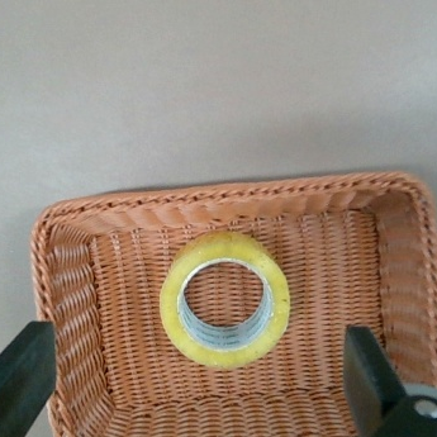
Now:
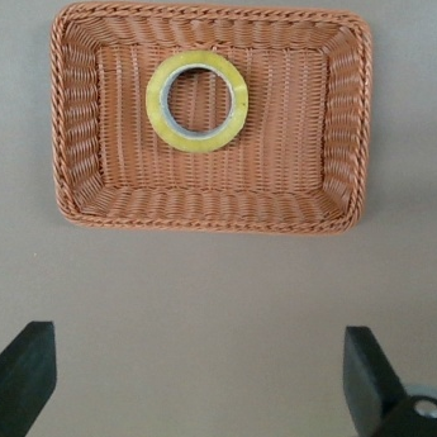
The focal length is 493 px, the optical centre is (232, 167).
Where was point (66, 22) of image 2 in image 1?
[49, 226]
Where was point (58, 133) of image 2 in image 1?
hidden
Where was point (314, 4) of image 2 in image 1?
[349, 155]
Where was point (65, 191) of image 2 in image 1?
out of view
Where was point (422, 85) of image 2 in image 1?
out of view
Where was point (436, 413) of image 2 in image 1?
on the gripper
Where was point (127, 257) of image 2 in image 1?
out of view
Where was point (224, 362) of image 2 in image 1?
out of view
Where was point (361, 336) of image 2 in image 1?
on the gripper
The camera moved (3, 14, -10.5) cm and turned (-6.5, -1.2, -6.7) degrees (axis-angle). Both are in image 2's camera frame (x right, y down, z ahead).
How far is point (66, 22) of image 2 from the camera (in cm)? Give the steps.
In image 1: (49, 226)
Lens distortion: small
Corrected for the turn = (49, 226) rotated by (6.5, 1.2, 6.7) degrees = (59, 149)
Shift in y = 149 − 22 = 127 px
Pixels from centre = 149 − 167 = -18 px
Depth = (focal length × move down − pixels from centre × move ahead) / shift = (493 × 14 − (-18) × (-10.5)) / 127 = (6902 − 189) / 127 = 6713 / 127 = 52.9 cm
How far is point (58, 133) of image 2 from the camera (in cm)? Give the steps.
In image 1: hidden, so can't triangulate
Depth by eye ≈ 54.0 cm
